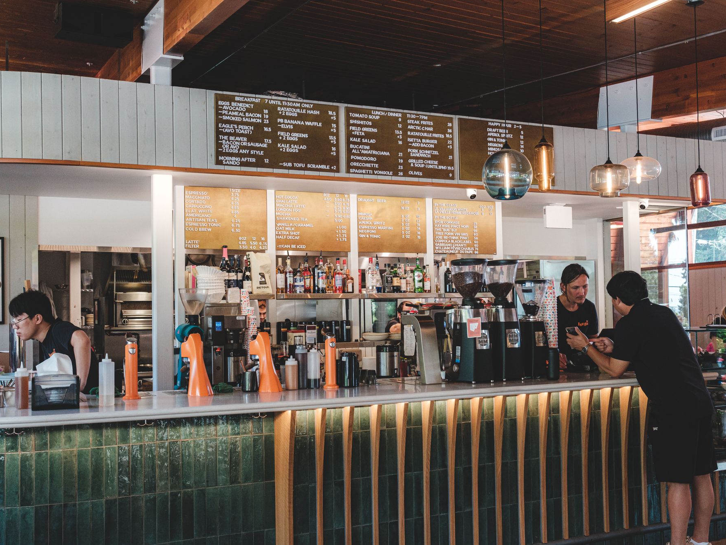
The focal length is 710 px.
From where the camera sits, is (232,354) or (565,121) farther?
(565,121)

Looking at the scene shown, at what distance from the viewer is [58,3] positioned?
5.25 m

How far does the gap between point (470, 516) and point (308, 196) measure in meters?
3.10

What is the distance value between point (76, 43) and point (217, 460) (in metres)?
4.42

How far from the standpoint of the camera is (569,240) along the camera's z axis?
8016mm

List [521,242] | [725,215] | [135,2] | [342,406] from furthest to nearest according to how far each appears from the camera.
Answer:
[725,215] > [521,242] > [135,2] > [342,406]

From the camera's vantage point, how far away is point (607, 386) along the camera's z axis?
3.95 meters

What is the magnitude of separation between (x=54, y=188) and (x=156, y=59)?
131cm

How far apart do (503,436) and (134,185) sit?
3.30 metres

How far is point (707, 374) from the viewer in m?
4.23

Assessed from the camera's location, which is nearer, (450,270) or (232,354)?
(232,354)

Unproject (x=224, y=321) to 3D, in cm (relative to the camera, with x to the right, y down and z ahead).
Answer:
(-82, 29, 417)

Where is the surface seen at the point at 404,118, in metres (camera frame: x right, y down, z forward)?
(0.33, -1.22, 5.57)

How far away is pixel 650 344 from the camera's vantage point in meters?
3.65

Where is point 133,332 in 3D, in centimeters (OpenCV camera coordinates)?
(-233, 60, 715)

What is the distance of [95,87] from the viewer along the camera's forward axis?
14.8 ft

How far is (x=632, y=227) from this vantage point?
6.91 metres

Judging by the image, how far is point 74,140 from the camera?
4.43 metres

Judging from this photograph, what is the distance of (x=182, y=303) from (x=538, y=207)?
141 inches

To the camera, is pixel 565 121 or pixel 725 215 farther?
pixel 725 215

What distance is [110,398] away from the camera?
3185 mm

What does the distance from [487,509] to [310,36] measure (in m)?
4.13

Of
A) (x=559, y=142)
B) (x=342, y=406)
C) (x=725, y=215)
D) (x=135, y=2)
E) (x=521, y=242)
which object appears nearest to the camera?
(x=342, y=406)
